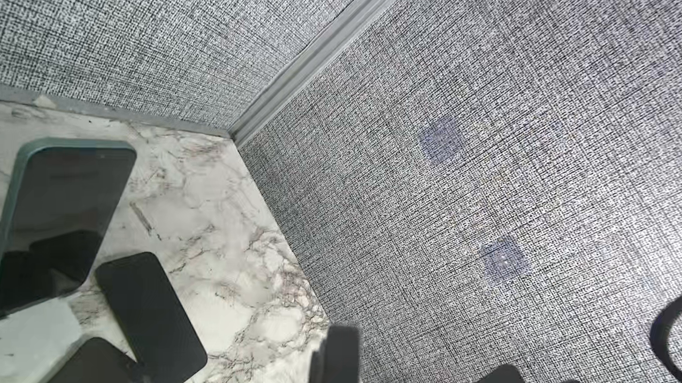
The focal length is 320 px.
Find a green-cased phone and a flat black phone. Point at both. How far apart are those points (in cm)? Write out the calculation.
Green-cased phone: pixel (59, 219), depth ≈ 22.0 cm
Flat black phone: pixel (149, 320), depth ≈ 35.5 cm
Offset across the image ≈ 9.8 cm
Depth offset = 35.5 − 22.0 = 13.5 cm
Straight-line distance = √(offset across the image² + depth offset²) = √(9.8² + 13.5²) = 16.7 cm
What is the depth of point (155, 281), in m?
0.381
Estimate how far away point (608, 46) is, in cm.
49.2
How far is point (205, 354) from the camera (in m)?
0.388
